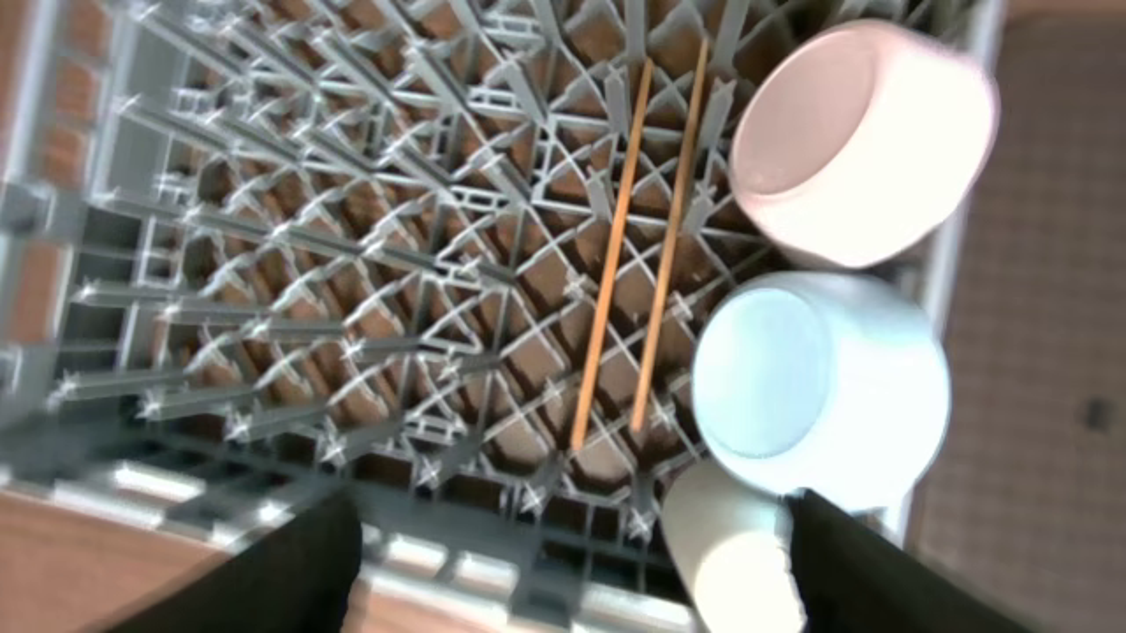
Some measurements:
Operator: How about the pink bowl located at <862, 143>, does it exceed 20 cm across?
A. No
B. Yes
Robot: A. No
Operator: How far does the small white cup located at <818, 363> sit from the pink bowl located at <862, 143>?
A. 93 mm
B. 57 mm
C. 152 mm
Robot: A. 93 mm
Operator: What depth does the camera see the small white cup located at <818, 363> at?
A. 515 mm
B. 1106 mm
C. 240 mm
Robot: C. 240 mm
